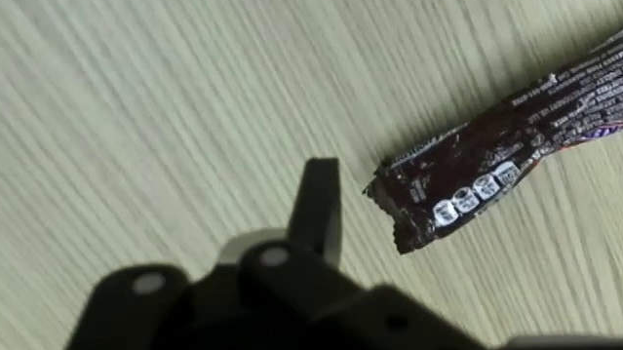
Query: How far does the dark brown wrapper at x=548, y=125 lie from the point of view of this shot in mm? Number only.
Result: 223
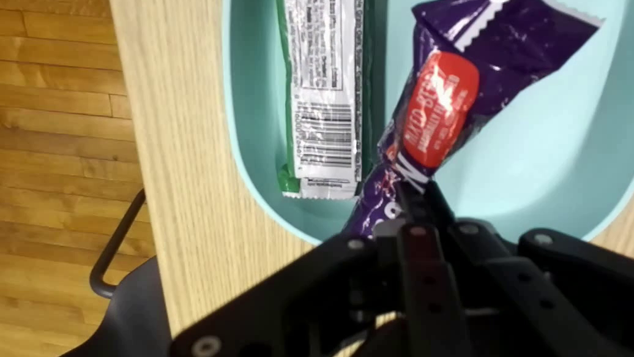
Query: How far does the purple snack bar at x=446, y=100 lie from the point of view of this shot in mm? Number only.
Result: 131
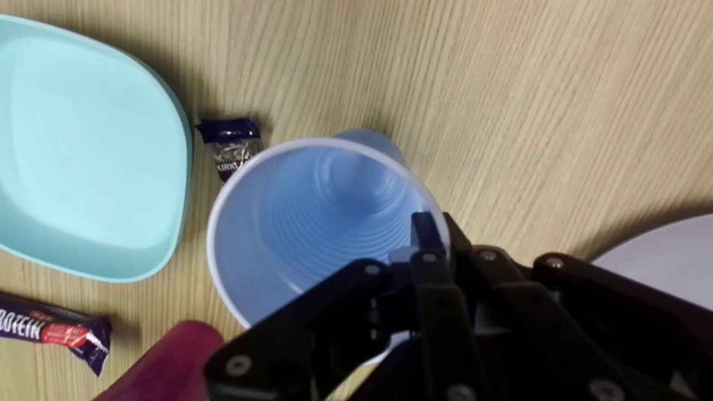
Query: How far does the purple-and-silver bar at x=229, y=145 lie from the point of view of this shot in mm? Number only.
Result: 286
